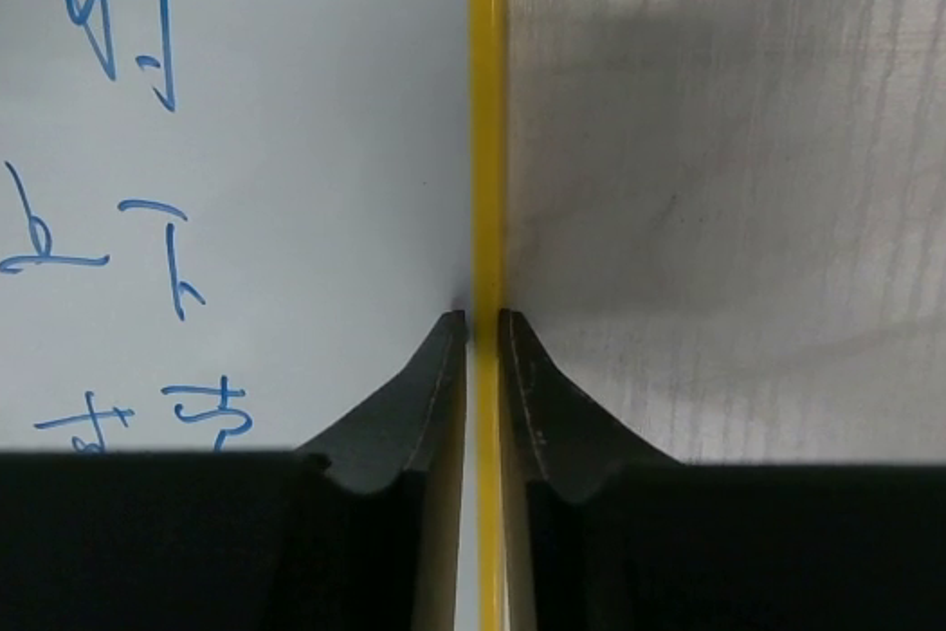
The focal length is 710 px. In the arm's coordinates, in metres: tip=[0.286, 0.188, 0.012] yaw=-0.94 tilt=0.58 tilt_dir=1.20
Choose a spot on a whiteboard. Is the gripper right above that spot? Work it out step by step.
Whiteboard: pixel (190, 103)
Where the gripper would land: (489, 320)
Gap right in the image ~ -0.071 m
Gap up in the image ~ 0.043 m
Image right, in the arm's axes = (cos(yaw), sin(yaw)) = (cos(-0.94), sin(-0.94)) = (0.590, -0.808)
Image up, in the arm's axes = (-sin(yaw), cos(yaw)) = (0.808, 0.590)
Move = gap right * image right + gap up * image up = -0.071 * (0.590, -0.808) + 0.043 * (0.808, 0.590) = (-0.007, 0.083) m
New position = tip + move = (0.286, 0.188) + (-0.007, 0.083) = (0.279, 0.271) m
Length of the move = sqrt((-0.007)**2 + 0.083**2) = 0.083 m
Lined up (within 0.02 m)? 0.083 >= 0.02, so no
